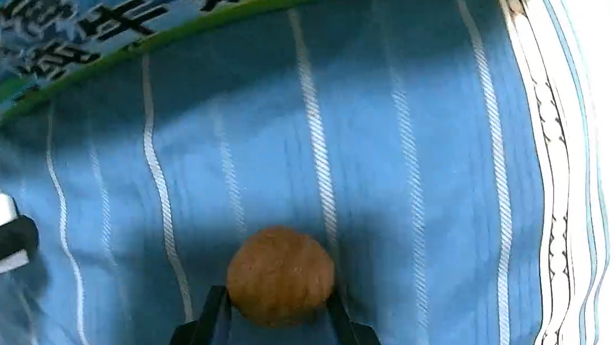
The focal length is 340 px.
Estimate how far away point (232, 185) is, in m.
0.124
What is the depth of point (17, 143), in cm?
15.4
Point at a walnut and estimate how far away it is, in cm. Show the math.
Position in the image: (280, 277)
Opposite edges: (242, 313), (315, 240)
Apparent size = sqrt((315 - 242)^2 + (313 - 240)^2) = 103 px
Physical size ≈ 3.4 cm
Depth = focal length * physical size / apparent size = 340 * 3.4 / 103 = 11.2 cm
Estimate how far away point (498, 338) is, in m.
0.105
